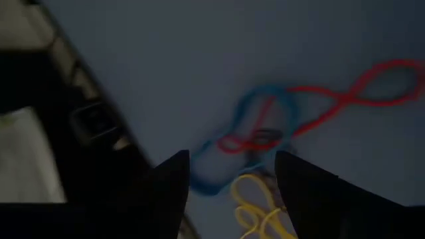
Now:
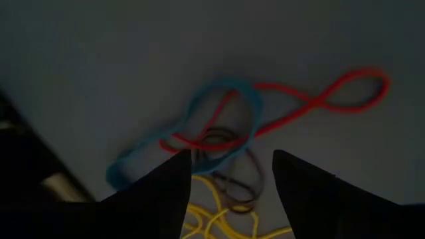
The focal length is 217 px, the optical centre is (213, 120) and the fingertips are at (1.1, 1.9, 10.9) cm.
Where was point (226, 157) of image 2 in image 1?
[271, 155]
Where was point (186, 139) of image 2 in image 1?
[238, 140]
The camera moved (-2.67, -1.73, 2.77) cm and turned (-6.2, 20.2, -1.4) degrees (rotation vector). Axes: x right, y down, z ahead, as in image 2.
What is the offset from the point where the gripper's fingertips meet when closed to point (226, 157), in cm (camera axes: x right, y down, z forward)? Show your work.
Same point in image 1: (271, 155)
Lens distortion: small
Corrected for the turn = (271, 155) rotated by (6.2, -20.2, 1.4) degrees = (192, 131)
Disparity in x = 192 - 226 = -34 px
Pixels from centre = 192 - 213 = -21 px
Depth = (focal length × move right - pixels from centre × move ahead) / disparity = (217 × (-2.67) - (-21) × 2.77) / (-34) = (-579.39 - (-58.17)) / (-34) = -521.22 / (-34) = 15.3 cm
Right of the camera = (x - centre x) × depth / focal length = (226 - 213) × 15.3 / 217 = 0.9 cm
Down from the camera = (y - centre y) × depth / focal length = (157 - 120) × 15.3 / 217 = 2.6 cm
From the fingertips = (right, down, depth) - fingertips = (0.9, 2.6, 15.3) - (1.1, 1.9, 10.9) = (-0.2, 0.7, 4.4) cm
Between the fingers? no
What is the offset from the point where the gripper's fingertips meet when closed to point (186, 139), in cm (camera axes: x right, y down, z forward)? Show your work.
Same point in image 1: (238, 140)
Lens distortion: small
Corrected for the turn = (238, 140) rotated by (6.2, -20.2, 1.4) degrees = (160, 116)
Disparity in x = 160 - 186 = -26 px
Pixels from centre = 160 - 213 = -53 px
Depth = (focal length × move right - pixels from centre × move ahead) / disparity = (217 × (-2.67) - (-53) × 2.77) / (-26) = (-579.39 - (-146.81)) / (-26) = -432.58 / (-26) = 16.6 cm
Right of the camera = (x - centre x) × depth / focal length = (186 - 213) × 16.6 / 217 = -2.1 cm
Down from the camera = (y - centre y) × depth / focal length = (139 - 120) × 16.6 / 217 = 1.5 cm
From the fingertips = (right, down, depth) - fingertips = (-2.1, 1.5, 16.6) - (1.1, 1.9, 10.9) = (-3.2, -0.4, 5.7) cm
Between the fingers? no
